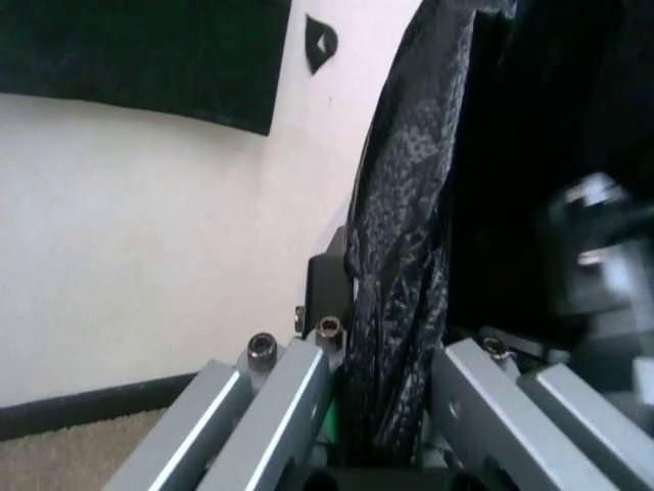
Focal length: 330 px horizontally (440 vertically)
**Question:** For this image, determine the depth of the spot at pixel (225, 169).
**Answer:** I'd say 441 millimeters.

**Question:** I'd like the distance from the camera to the spot at pixel (127, 252).
**Answer:** Somewhere near 438 millimeters.

**Question:** Give the depth of the spot at pixel (151, 378) relative to the camera.
**Answer:** Depth: 559 millimeters.

**Question:** From the camera, how far is the spot at pixel (461, 402)?
**Answer:** Its depth is about 78 millimeters.

